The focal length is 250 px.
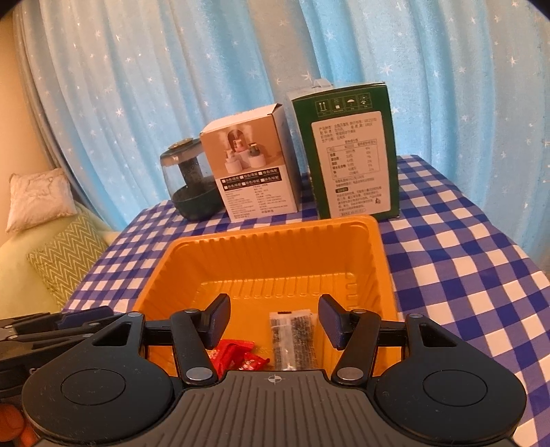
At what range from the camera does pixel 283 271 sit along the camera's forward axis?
1.076 ft

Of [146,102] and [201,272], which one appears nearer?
[201,272]

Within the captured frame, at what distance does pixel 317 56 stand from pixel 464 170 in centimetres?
50.2

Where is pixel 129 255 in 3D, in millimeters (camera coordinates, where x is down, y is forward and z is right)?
(38, 508, -322)

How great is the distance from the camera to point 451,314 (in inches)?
8.65

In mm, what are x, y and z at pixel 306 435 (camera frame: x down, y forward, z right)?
(37, 38, 6)

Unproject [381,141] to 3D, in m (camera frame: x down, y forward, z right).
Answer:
(-0.130, 0.306, 0.143)

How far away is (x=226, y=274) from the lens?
13.81 inches

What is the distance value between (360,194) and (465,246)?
6.73 inches

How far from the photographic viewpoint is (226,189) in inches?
18.25

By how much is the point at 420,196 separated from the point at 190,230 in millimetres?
453

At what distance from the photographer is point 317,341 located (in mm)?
250

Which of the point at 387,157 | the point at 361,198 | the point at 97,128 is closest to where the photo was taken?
the point at 387,157

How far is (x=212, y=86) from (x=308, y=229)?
584 mm

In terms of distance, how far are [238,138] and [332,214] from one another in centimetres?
19.5

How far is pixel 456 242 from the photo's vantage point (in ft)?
0.945

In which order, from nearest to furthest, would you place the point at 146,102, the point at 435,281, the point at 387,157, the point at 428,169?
the point at 435,281
the point at 387,157
the point at 428,169
the point at 146,102

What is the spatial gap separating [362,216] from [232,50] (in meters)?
0.645

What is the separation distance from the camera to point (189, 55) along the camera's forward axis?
576 millimetres

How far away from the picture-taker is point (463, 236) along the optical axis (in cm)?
29.0

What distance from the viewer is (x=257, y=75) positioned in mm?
644

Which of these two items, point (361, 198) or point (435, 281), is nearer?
point (435, 281)

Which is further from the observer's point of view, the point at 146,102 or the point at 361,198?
the point at 146,102
